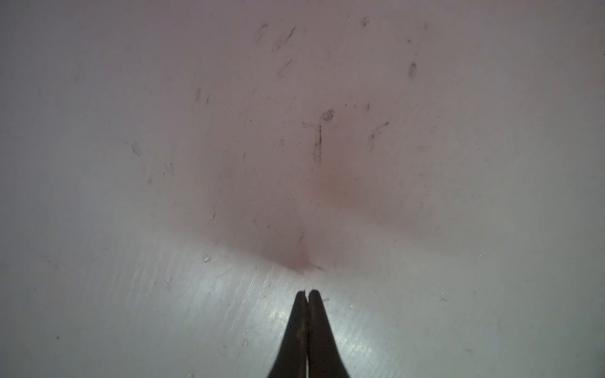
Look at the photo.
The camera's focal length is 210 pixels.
**Question:** What is the depth separation between the spot at pixel (240, 27) and the spot at pixel (372, 322), the farther of the two? Roughly is fine.
**Answer:** About 0.02 m

**Question:** In this photo, does the spot at pixel (502, 108) lie less than 0.071 m from the point the shot was taken from? Answer yes or no.
**Answer:** No

**Question:** How much distance separates the camera from the bare table @ (130, 195)? Roughly is fine.
**Answer:** About 0.10 m

**Question:** how far away is the spot at pixel (332, 190) from the camera in this shot
Roughly is fine.
**Answer:** About 0.10 m

**Question:** Work out how far the spot at pixel (207, 115) is from the bare table @ (130, 195). Roughly is fine.
**Answer:** About 0.05 m

